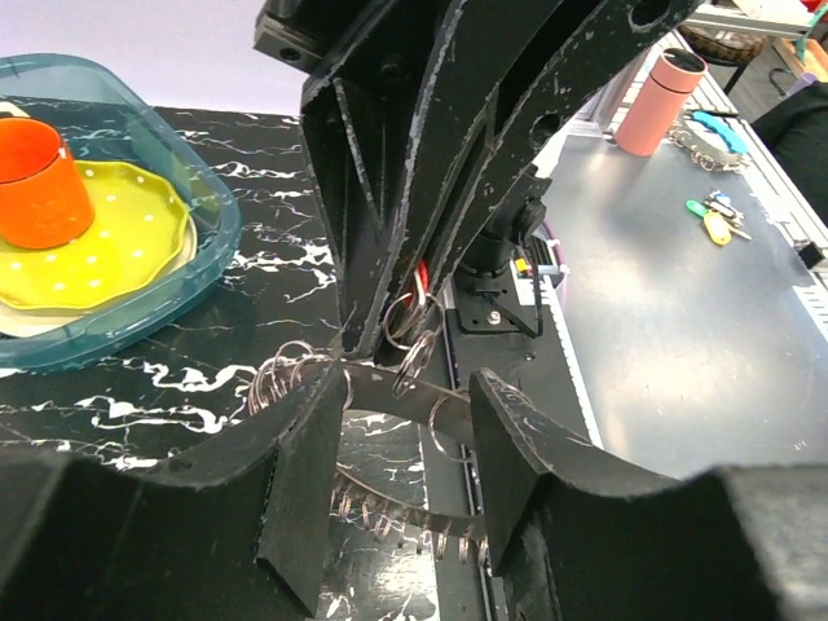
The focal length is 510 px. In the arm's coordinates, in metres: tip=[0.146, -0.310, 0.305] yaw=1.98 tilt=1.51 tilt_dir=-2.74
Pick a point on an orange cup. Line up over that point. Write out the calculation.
Orange cup: at (44, 199)
Where the gripper would land: (407, 387)
Offset right in the picture ≈ -0.298 m
Offset up in the picture ≈ 0.263 m
Picture right, in the arm's axes = (cos(yaw), sin(yaw)) = (cos(1.98), sin(1.98)) = (-0.398, 0.917)
Picture up, in the arm's axes = (-sin(yaw), cos(yaw)) = (-0.917, -0.398)
Move = offset right · picture right + offset up · picture up = -0.298 · (-0.398, 0.917) + 0.263 · (-0.917, -0.398) = (-0.123, -0.378) m
Target = tip + move = (0.146, -0.310) + (-0.123, -0.378) = (0.023, -0.688) m
Distance to move = √((-0.123)² + (-0.378)²) = 0.398 m
Lined up already (within 0.02 m)? 0.398 ≥ 0.02, so no
